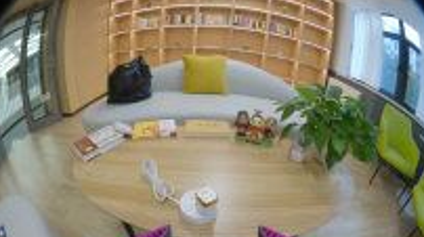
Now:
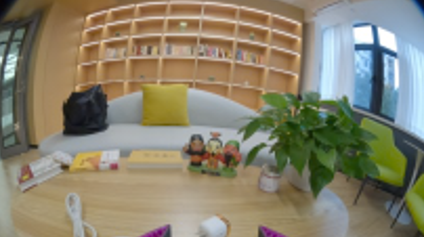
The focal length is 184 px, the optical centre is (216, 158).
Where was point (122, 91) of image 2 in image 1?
[158, 57]
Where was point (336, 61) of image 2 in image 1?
[366, 44]
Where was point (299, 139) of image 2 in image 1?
[322, 125]
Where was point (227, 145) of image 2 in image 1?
[267, 121]
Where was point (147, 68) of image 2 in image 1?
[182, 35]
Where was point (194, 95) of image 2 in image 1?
[232, 66]
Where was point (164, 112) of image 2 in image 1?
[205, 81]
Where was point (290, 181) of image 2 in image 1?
[313, 154]
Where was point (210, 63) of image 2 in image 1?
[245, 33]
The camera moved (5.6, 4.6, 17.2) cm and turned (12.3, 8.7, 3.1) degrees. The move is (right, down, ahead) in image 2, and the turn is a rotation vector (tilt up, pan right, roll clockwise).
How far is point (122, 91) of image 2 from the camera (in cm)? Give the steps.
Same point in image 1: (158, 57)
Lens distortion: too large to triangulate
Estimated depth ≈ 259.8 cm
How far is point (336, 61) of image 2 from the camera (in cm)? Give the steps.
Same point in image 1: (366, 44)
Lens distortion: too large to triangulate
Estimated depth ≈ 212.7 cm
